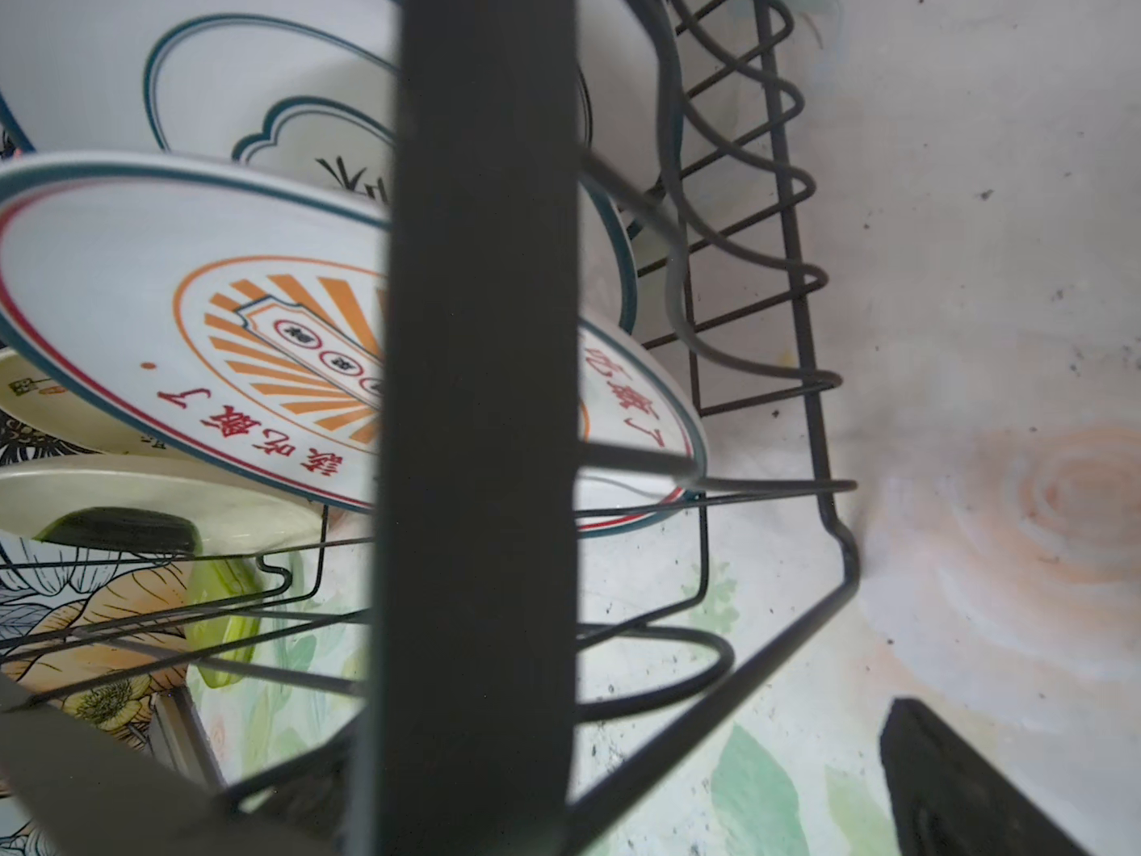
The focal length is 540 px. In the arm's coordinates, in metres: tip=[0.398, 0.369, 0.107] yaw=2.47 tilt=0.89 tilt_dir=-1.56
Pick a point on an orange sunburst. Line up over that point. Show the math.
Orange sunburst: at (240, 350)
Going straight down, the gripper lands at: (816, 643)
Offset right in the image: about -0.107 m
Offset up in the image: about 0.076 m
Image right, in the arm's axes = (cos(yaw), sin(yaw)) = (cos(2.47), sin(2.47)) = (-0.783, 0.622)
Image up, in the arm's axes = (-sin(yaw), cos(yaw)) = (-0.622, -0.783)
Move = offset right * image right + offset up * image up = -0.107 * (-0.783, 0.622) + 0.076 * (-0.622, -0.783) = (0.037, -0.126) m
Target = tip + move = (0.398, 0.369) + (0.037, -0.126) = (0.435, 0.243) m
Length of the move = sqrt(0.037^2 + (-0.126)^2) = 0.131 m
Lined up to begin with (within 0.02 m)? 0.131 >= 0.02, so no
